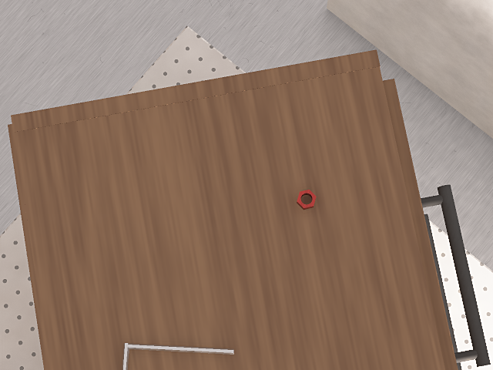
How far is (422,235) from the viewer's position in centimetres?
91.2

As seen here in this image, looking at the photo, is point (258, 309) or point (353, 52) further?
point (353, 52)

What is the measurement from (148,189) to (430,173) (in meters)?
1.115

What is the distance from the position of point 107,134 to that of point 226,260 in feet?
0.433

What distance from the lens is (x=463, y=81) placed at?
1.850m

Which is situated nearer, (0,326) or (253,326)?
(253,326)

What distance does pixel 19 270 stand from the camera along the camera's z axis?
1.296m

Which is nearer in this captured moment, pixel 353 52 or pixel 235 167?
pixel 235 167

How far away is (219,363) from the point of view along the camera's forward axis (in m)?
0.878

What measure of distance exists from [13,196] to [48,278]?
1086 mm

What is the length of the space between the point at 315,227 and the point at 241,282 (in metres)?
0.068

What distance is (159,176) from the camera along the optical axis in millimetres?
907

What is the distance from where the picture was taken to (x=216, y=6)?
2.016 metres

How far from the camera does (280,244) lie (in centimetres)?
89.6

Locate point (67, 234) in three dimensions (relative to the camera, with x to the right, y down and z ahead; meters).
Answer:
(-0.133, 0.037, 0.898)

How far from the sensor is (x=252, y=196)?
2.964 ft

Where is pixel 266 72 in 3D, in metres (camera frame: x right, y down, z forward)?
(0.015, -0.086, 0.923)
